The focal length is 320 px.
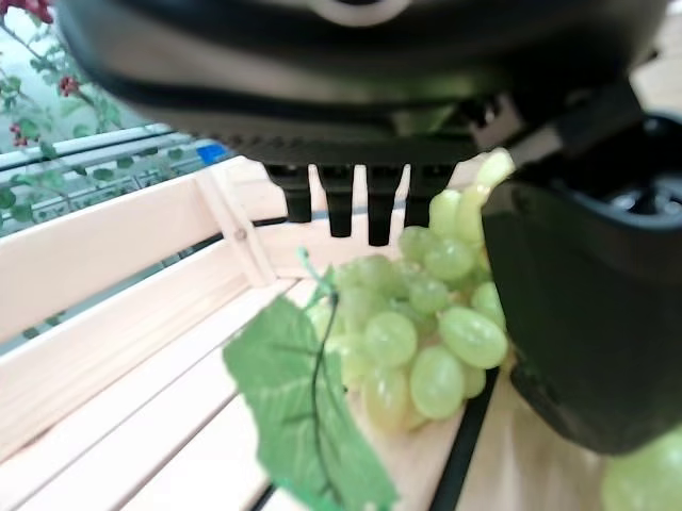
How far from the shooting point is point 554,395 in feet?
0.323

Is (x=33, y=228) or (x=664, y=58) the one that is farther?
(x=33, y=228)

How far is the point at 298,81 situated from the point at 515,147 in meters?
0.044

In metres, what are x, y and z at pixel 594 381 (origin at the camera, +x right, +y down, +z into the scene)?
(0.061, 0.030, 0.084)

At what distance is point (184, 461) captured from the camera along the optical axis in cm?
15.8

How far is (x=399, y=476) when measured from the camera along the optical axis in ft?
0.407

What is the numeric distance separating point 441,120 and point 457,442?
124 mm

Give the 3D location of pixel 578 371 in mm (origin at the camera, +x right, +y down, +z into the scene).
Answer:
(58, 28, 85)

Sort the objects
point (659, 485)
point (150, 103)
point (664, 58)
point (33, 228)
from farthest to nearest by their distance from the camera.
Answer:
point (33, 228), point (664, 58), point (659, 485), point (150, 103)

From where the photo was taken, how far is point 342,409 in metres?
0.122

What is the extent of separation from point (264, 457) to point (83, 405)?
0.717 ft

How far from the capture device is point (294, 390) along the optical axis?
116mm

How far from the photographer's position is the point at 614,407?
0.084 meters

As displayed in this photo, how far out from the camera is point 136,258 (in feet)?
0.939

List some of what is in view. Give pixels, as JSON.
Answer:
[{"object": "grapes", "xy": [427, 342]}, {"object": "leaf", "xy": [308, 419]}]

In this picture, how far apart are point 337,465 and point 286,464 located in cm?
1.8

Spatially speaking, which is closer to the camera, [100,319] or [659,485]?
[659,485]

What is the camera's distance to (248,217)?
31.7 centimetres
